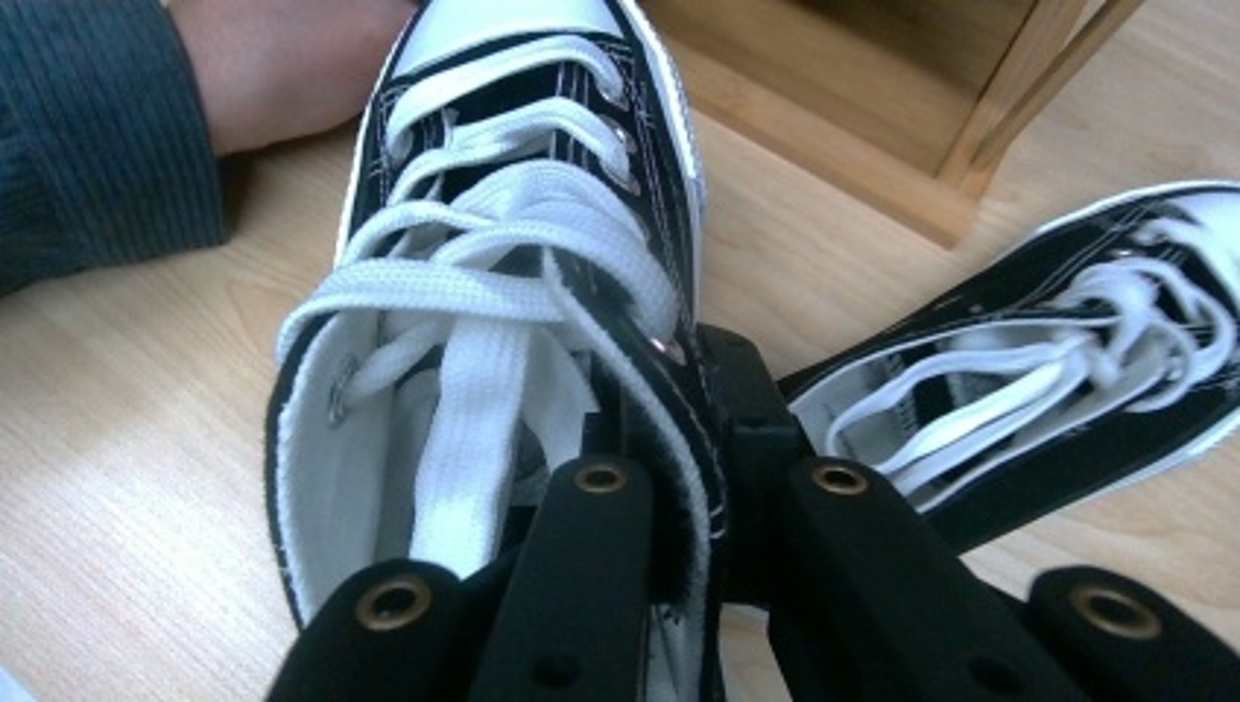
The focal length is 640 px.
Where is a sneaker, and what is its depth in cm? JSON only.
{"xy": [1048, 387], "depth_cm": 17.0}
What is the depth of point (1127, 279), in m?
0.188
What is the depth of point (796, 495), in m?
0.071
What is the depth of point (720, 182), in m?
0.267
